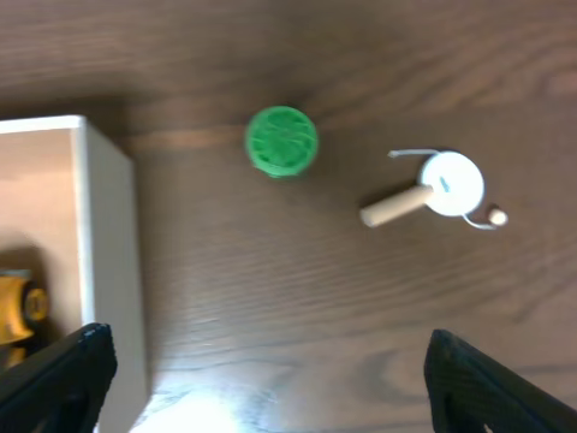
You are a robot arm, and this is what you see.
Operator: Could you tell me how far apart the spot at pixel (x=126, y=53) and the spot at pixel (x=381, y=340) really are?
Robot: about 12.1 in
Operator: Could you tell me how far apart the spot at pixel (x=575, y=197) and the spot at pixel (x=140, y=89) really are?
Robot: about 14.5 in
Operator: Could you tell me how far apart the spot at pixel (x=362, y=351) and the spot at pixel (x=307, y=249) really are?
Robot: about 3.5 in
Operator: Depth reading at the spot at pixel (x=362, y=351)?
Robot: about 11.9 in
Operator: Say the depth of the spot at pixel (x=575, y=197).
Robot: about 13.2 in
